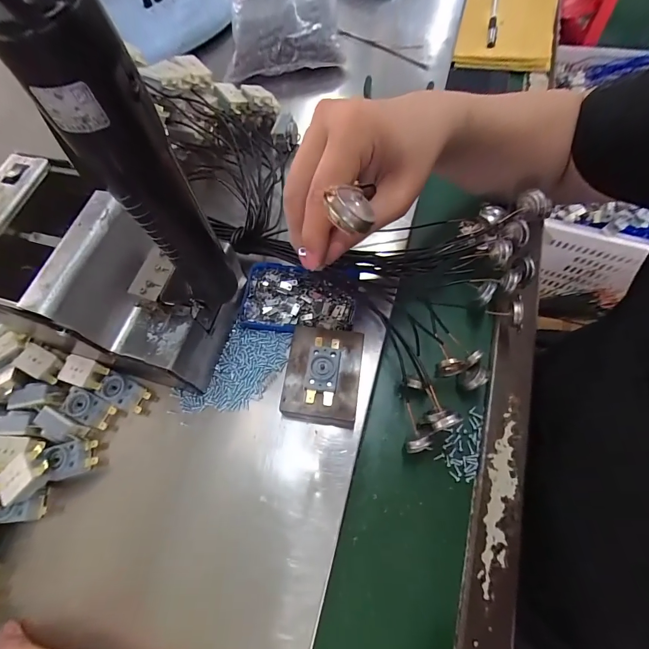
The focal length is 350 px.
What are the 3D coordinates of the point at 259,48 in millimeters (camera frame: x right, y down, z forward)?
(-93, -383, 496)

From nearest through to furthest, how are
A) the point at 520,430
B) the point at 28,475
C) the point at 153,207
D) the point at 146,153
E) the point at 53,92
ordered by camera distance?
the point at 53,92 → the point at 146,153 → the point at 153,207 → the point at 28,475 → the point at 520,430

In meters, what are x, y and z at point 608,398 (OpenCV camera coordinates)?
(0.244, 0.065, 0.322)

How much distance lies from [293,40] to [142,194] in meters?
0.45

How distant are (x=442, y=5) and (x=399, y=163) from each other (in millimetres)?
651

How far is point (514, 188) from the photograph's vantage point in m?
0.36

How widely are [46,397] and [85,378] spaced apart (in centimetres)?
3.9

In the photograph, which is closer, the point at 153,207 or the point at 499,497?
the point at 153,207

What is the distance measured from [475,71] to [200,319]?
536 mm

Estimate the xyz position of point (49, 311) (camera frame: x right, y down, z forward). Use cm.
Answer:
(-17.6, -0.8, 21.5)

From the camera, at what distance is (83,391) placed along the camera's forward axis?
1.052 ft

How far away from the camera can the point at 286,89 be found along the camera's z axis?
52.5 cm

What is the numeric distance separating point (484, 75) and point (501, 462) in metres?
0.53

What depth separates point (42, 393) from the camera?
31.5 centimetres

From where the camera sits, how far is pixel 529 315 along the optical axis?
0.36 metres

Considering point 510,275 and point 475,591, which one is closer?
point 475,591

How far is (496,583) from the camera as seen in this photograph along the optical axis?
0.917 ft

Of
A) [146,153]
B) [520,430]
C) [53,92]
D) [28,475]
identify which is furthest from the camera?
[520,430]

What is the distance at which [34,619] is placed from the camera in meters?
0.27

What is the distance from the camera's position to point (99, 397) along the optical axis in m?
0.32

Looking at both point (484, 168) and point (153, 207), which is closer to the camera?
point (153, 207)

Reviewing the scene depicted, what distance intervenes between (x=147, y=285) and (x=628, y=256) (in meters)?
1.18

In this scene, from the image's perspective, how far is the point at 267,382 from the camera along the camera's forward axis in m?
0.33
